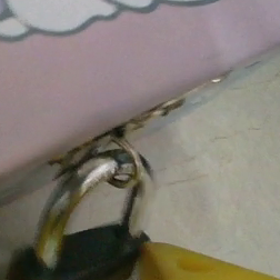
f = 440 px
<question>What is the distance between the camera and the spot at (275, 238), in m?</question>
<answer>Around 0.161m.</answer>
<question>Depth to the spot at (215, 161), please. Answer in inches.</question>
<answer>Around 6.2in.</answer>
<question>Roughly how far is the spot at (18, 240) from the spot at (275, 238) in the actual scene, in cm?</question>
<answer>Around 9.2cm.</answer>
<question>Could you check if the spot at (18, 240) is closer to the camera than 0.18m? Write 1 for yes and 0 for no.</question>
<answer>1</answer>
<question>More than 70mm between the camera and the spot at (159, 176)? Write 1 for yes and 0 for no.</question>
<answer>1</answer>
